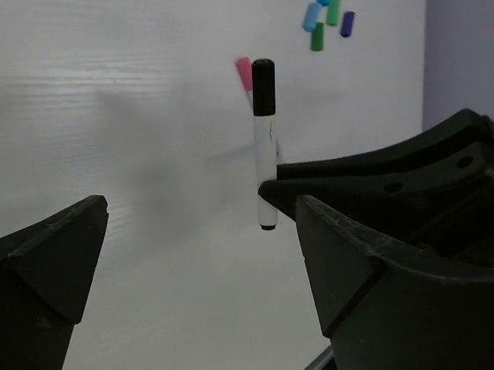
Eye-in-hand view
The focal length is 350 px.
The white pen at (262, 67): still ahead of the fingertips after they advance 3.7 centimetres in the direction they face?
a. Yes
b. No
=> a
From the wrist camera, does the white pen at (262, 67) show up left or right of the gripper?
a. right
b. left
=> a
